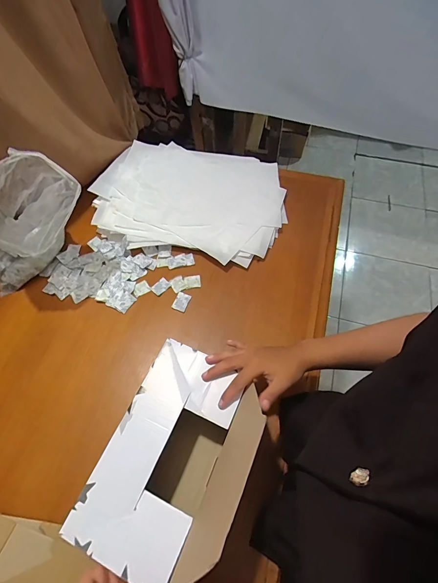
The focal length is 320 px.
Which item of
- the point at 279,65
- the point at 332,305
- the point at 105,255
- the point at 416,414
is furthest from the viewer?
the point at 332,305

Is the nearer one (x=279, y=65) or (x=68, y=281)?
(x=68, y=281)

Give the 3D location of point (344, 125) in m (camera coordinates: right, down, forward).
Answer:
(0.405, -0.536, 1.028)

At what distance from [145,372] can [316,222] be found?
1.658 ft

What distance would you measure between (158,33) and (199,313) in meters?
0.965

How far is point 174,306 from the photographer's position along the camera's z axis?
65.3 cm

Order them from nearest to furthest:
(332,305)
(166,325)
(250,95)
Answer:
(166,325), (250,95), (332,305)

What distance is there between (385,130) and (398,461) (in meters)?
1.127

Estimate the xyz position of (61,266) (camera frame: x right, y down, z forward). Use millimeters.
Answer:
(-341, -55, 690)

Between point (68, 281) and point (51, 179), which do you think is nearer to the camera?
point (51, 179)

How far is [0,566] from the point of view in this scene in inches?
17.00

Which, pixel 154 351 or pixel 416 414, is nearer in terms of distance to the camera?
pixel 416 414

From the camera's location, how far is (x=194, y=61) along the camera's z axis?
928 millimetres

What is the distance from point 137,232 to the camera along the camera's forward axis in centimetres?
70.7

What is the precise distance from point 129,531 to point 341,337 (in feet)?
1.226

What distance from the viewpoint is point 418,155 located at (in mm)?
1743

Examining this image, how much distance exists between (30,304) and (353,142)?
70.08 inches

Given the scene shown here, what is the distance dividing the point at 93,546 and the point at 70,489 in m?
0.143

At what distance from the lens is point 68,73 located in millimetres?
648

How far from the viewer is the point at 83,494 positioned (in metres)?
0.408

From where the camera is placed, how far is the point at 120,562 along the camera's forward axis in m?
0.370

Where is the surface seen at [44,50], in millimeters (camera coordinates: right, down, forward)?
(-323, -447, 590)

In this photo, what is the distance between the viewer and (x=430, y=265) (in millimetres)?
1510
